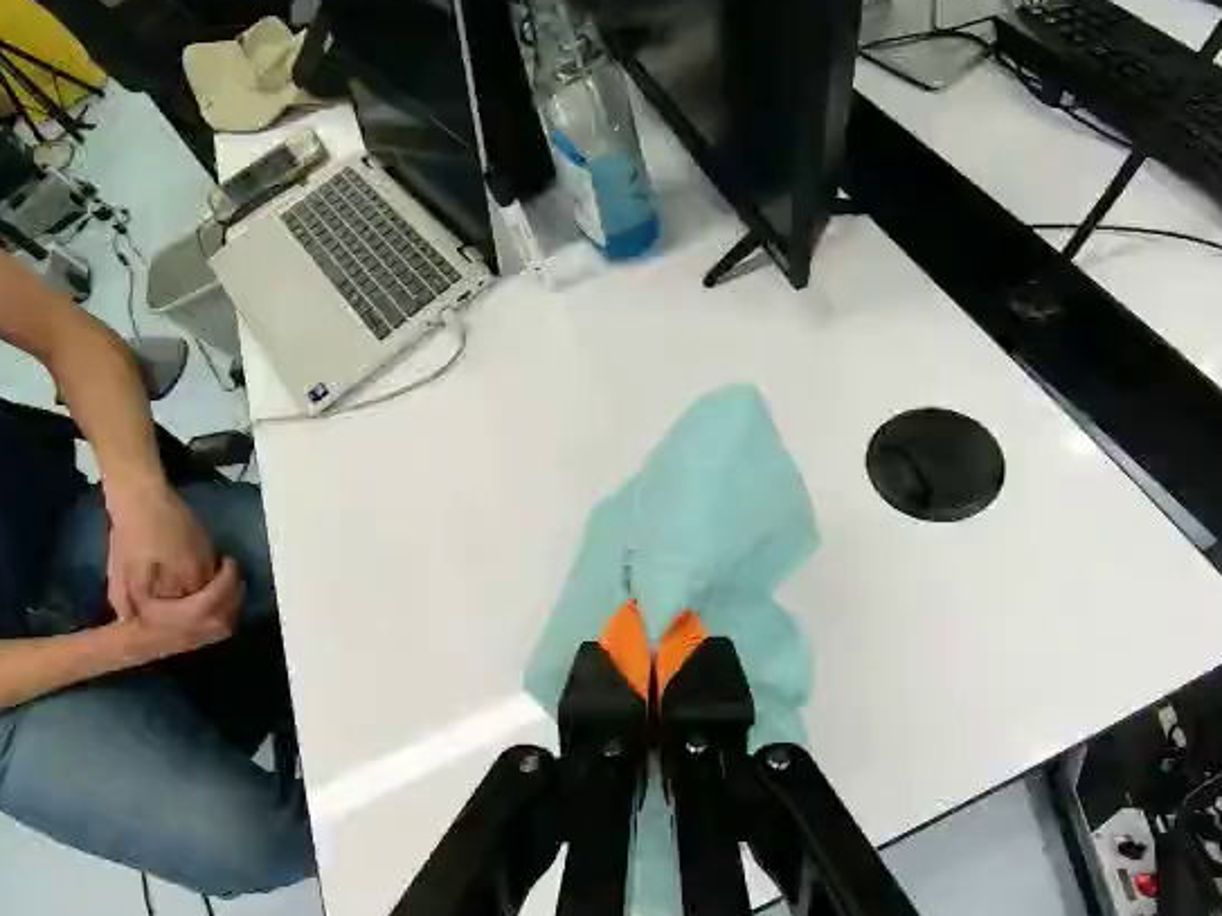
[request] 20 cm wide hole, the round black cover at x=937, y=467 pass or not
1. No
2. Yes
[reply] 2
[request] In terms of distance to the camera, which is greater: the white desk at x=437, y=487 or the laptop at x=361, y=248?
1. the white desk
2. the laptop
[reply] 2
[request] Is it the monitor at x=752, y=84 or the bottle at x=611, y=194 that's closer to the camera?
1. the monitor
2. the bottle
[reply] 1
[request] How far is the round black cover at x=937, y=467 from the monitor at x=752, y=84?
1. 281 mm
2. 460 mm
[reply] 1
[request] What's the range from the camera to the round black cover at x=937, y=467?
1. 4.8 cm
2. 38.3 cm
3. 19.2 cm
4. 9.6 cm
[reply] 2
